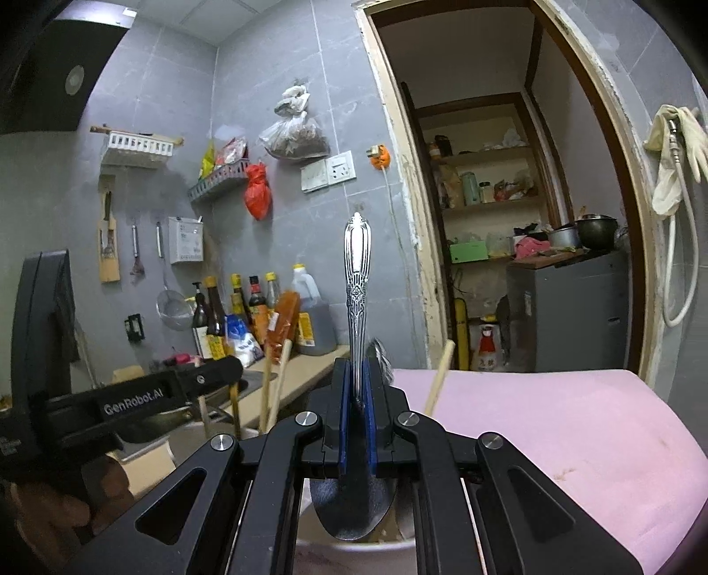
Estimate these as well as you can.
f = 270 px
1. What's the distance from my viewpoint to pixel (x=536, y=462) (meters)? Roughly is fine.
0.2
2. What's the distance from my viewpoint to pixel (x=469, y=254) (meters)? Roughly is fine.
1.7
3. What's the distance from my viewpoint to pixel (x=156, y=227) (meters)? Roughly is fine.
0.7
4. What's the distance from my viewpoint to pixel (x=525, y=197) (meters)? Roughly is fine.
1.5
